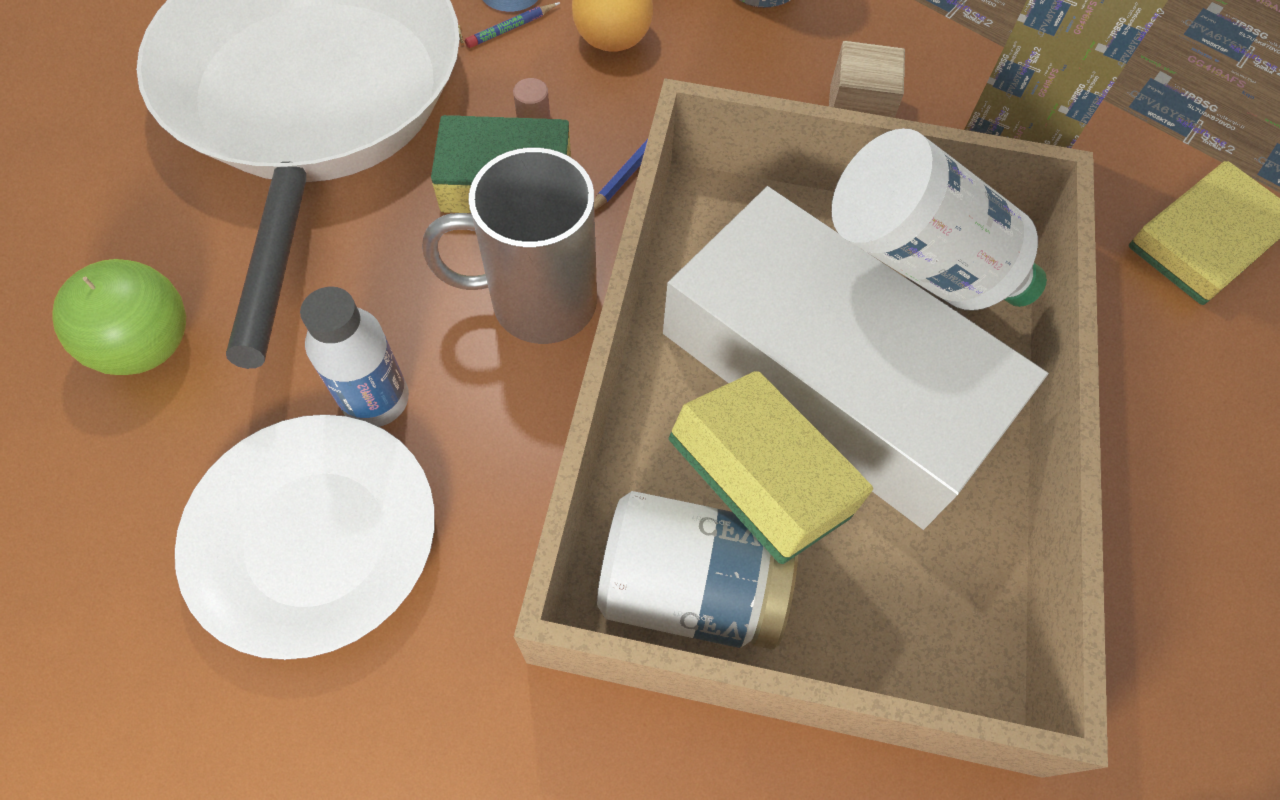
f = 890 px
I want to know how far the sponge seen at (769, 465) is from the camera. (in meters) Just the number. 0.480
how far is the bottle seen at (353, 357) from the sponge seen at (769, 465) in real life
(in meters) Just the number. 0.246
Which of point (936, 485) or the cube seen at (868, 79) is the shorter distance from the camera? point (936, 485)
